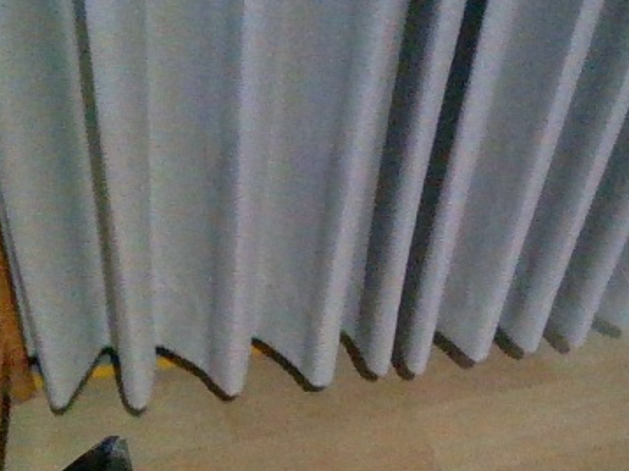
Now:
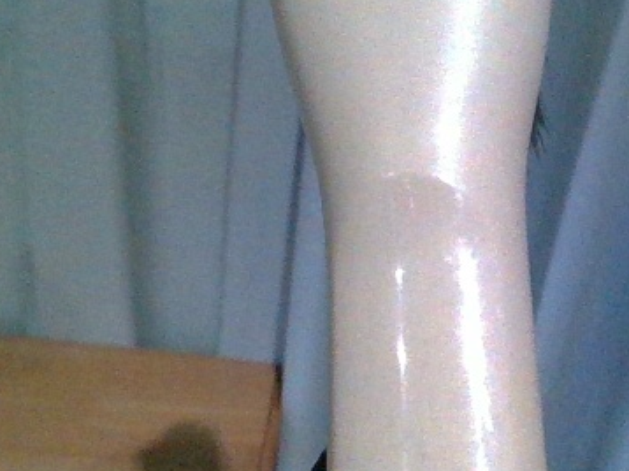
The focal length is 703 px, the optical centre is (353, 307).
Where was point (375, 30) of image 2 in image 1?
out of view
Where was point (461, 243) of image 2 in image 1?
out of view
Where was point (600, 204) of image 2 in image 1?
out of view
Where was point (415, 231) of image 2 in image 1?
out of view
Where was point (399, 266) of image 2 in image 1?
out of view
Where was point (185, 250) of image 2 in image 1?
out of view
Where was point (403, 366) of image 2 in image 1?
out of view
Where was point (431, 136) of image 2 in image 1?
out of view
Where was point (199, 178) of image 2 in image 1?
out of view
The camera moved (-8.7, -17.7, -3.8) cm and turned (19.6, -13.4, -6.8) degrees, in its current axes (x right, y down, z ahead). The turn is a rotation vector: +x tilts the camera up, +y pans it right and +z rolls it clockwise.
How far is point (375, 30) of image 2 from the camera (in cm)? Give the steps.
In image 1: out of view, so can't triangulate
Estimated depth ≈ 7.6 cm
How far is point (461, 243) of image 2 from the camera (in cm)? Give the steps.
In image 1: out of view, so can't triangulate
Estimated depth ≈ 7.2 cm
